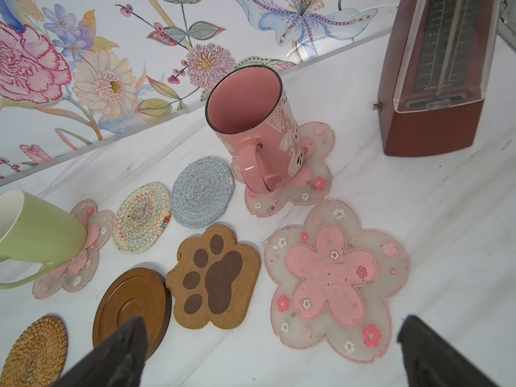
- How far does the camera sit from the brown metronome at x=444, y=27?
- It's 20.7 centimetres away.
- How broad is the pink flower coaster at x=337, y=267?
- Maybe 13.9 centimetres.
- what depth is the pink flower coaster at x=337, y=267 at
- Roughly 27.7 centimetres from the viewpoint.
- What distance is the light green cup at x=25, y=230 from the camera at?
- Around 33.1 centimetres.
